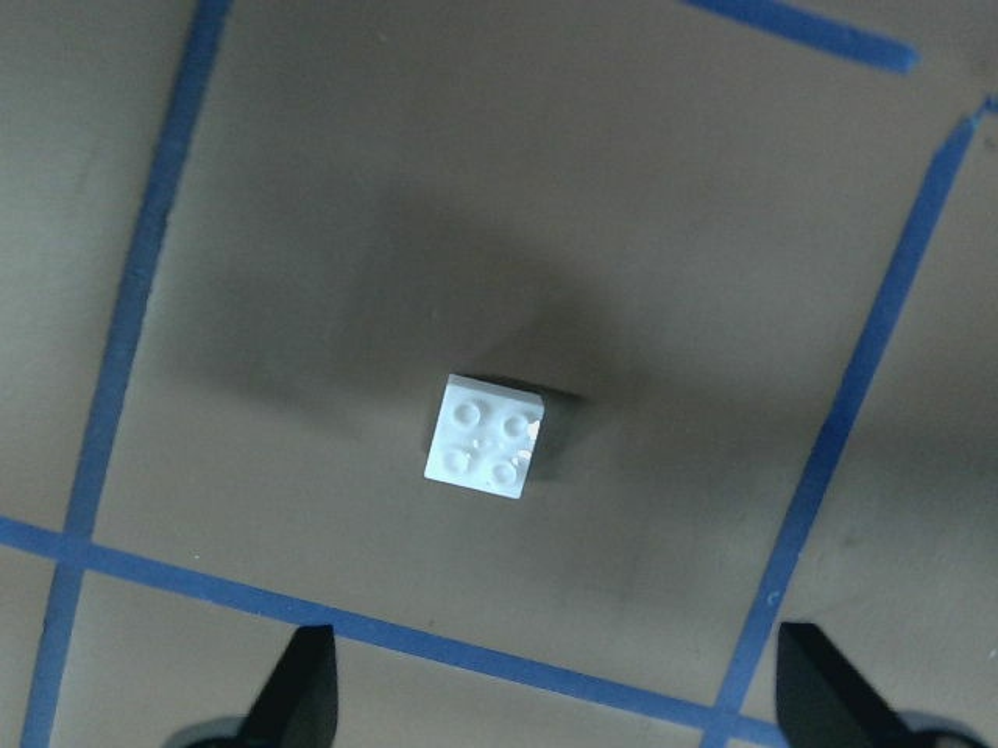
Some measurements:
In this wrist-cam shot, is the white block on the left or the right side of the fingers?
left

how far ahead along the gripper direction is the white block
7.7cm in the pointing direction.

